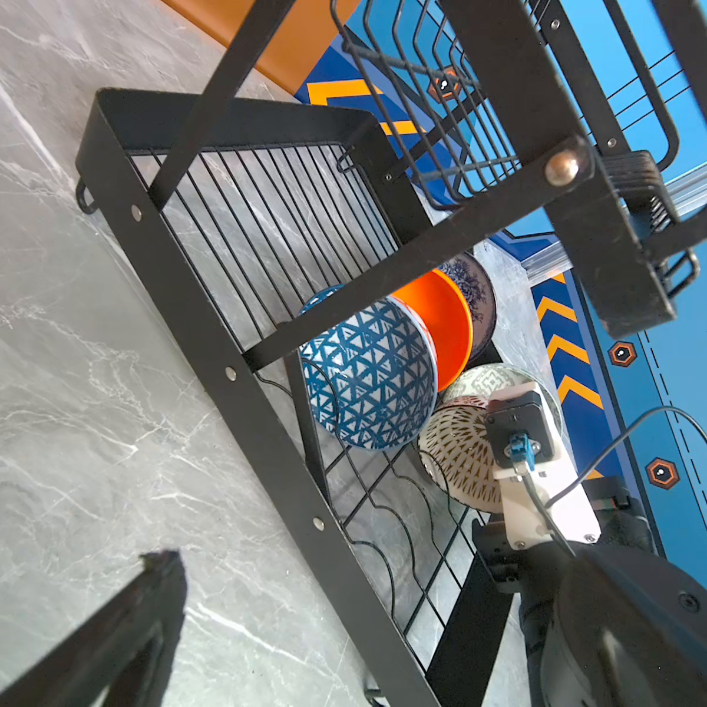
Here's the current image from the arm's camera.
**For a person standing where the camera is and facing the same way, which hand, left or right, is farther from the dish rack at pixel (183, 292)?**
Right.

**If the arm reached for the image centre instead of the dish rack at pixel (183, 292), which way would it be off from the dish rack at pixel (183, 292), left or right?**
Right.

